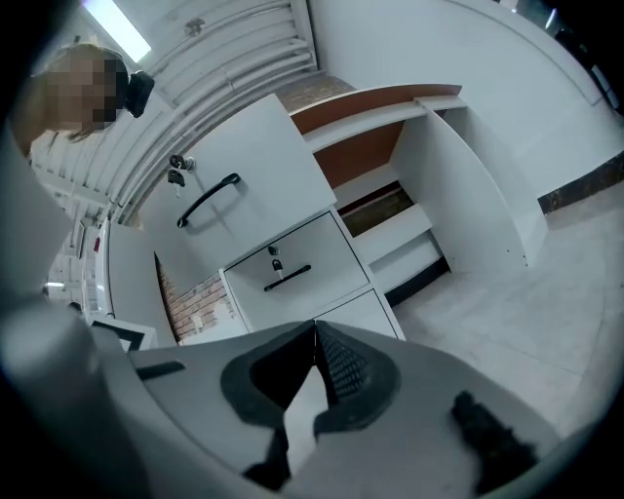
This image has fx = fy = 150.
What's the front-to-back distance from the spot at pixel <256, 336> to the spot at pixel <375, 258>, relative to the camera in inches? 24.0 inches farther.
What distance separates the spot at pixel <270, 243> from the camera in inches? Estimated at 12.9 inches.
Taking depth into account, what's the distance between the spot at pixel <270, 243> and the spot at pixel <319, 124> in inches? Straight line: 14.9 inches.
